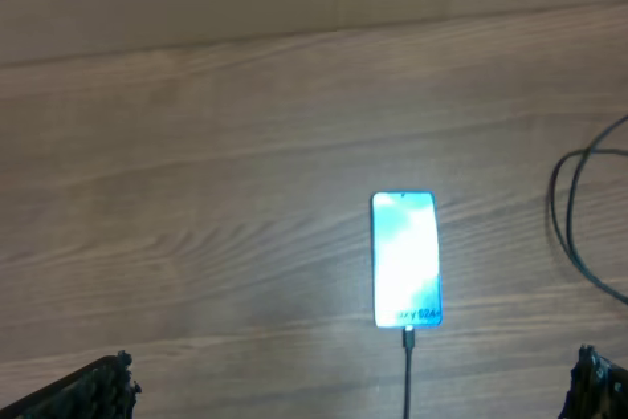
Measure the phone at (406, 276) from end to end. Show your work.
Actual size ≈ 15.7 cm
Edge pixels: (404, 191), (408, 325)
Size in pixels = √((408 − 404)² + (325 − 191)²) = 134 px
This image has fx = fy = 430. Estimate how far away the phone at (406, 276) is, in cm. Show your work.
Depth = focal length × actual size / size in pixels = 430 × 15.7 / 134 = 50.4 cm
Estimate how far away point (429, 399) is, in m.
0.473
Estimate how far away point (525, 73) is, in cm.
56.9
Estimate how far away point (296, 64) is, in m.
0.568
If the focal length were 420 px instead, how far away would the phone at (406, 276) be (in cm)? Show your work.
Depth = focal length × actual size / size in pixels = 420 × 15.7 / 134 = 49.2 cm
